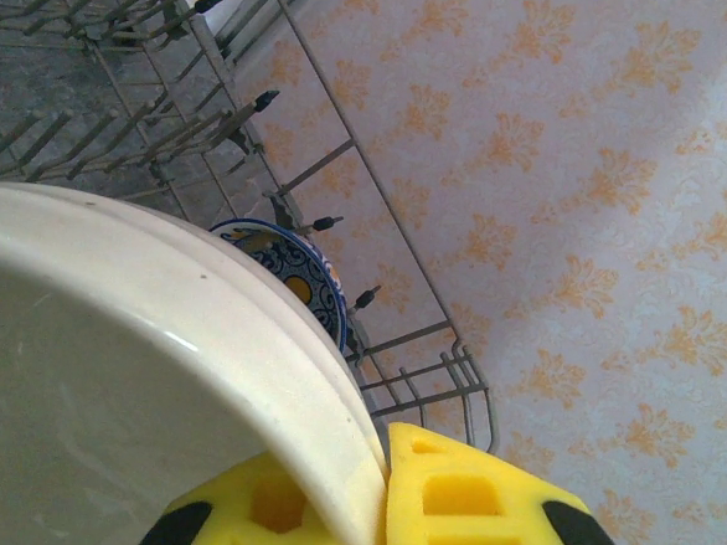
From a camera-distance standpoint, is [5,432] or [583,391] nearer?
[5,432]

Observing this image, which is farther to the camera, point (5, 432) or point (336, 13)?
point (336, 13)

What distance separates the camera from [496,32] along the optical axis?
1.378 ft

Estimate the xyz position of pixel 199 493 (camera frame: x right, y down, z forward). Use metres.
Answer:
(-0.022, 0.030, 0.067)

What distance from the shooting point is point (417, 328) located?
1.725 feet

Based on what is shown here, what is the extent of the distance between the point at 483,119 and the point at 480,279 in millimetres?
152

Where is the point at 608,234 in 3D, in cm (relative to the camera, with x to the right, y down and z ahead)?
(20.7, -3.2, 40.3)

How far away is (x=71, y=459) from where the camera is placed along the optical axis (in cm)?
11.0

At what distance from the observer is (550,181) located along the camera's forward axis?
0.42m

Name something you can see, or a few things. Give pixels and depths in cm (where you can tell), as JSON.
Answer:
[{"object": "blue-patterned bowl", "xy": [283, 263]}, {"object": "cream bowl", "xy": [133, 381], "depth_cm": 9.9}]

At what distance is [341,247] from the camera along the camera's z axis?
1.838 ft

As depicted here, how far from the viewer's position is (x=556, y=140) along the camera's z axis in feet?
1.35

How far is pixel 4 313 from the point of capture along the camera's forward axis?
9.0 centimetres

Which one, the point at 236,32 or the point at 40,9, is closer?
the point at 40,9

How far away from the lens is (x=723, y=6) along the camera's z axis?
0.33m

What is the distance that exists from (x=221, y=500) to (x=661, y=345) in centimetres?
42.8

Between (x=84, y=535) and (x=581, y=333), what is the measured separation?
41.1 cm

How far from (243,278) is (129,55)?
1.485ft
